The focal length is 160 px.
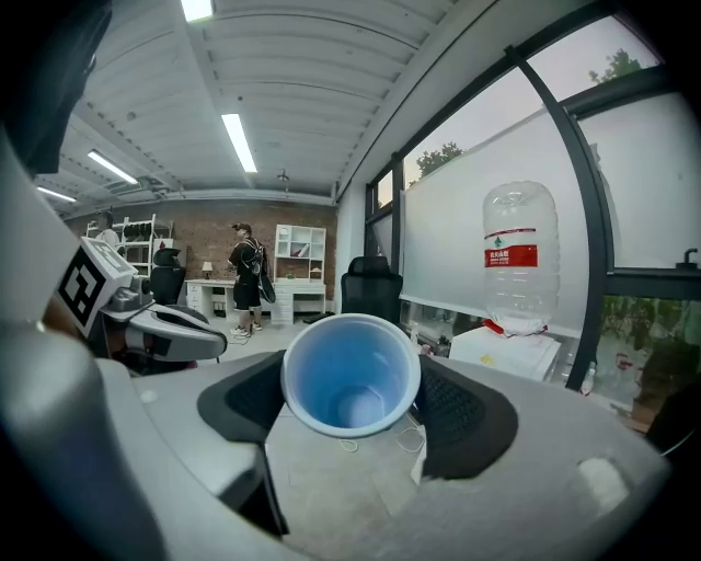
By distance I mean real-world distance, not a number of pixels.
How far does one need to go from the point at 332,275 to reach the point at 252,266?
1583 mm

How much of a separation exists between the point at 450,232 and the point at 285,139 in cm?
233.8

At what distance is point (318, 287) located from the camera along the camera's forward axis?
3.010 meters

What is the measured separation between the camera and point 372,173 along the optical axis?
230.8 cm

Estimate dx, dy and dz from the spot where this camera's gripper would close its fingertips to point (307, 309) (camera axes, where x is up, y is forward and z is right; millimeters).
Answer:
(-603, 3076, -852)

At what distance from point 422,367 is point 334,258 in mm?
3348

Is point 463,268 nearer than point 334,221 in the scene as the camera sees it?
Yes

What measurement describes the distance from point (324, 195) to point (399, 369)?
3.772 m

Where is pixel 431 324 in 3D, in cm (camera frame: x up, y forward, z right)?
(-44.5, 140.2, 73.7)

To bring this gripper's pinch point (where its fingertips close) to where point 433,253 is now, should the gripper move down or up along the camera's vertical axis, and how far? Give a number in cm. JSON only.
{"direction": "up", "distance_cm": 25.3}

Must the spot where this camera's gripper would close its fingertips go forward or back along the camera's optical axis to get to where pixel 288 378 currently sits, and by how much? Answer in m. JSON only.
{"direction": "back", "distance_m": 0.032}

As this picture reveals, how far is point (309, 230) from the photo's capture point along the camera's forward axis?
3135 millimetres

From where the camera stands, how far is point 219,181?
96.94 inches

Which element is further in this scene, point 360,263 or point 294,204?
point 294,204

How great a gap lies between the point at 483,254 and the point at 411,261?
0.792 meters

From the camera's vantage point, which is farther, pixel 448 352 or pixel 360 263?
pixel 360 263

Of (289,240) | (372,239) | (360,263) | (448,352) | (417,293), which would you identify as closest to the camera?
(448,352)

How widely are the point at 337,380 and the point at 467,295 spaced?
1.253m

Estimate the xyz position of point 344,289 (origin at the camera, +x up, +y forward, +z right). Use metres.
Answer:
(-0.113, 1.381, -0.052)

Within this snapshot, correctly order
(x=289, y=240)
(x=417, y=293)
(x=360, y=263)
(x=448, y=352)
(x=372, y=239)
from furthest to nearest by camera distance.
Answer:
1. (x=289, y=240)
2. (x=372, y=239)
3. (x=417, y=293)
4. (x=360, y=263)
5. (x=448, y=352)

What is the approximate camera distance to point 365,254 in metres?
2.645

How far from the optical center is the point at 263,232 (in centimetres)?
294.2

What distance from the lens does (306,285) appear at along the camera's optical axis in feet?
9.570

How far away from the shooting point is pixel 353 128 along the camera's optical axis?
5.480 ft

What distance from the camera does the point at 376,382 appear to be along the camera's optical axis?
9.6 cm

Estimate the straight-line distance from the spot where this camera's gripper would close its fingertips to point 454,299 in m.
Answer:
1.316

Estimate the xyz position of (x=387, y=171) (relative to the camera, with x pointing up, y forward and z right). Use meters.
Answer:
(1.512, 2.129, 0.526)
